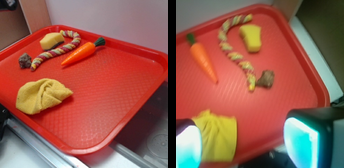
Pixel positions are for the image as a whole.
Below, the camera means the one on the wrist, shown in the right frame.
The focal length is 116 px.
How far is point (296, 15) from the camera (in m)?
0.28
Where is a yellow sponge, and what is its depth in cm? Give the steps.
Location: (251, 38)
Edge pixels: (249, 24), (251, 52)
Size in the image = sqrt((251 - 249)^2 + (52 - 24)^2) = 28 px
Physical size: about 6.1 cm
Distance = focal length * physical size / size in the image = 116 * 6.1 / 28 = 25.3 cm
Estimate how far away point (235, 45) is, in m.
0.26
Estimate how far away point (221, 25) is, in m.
0.27
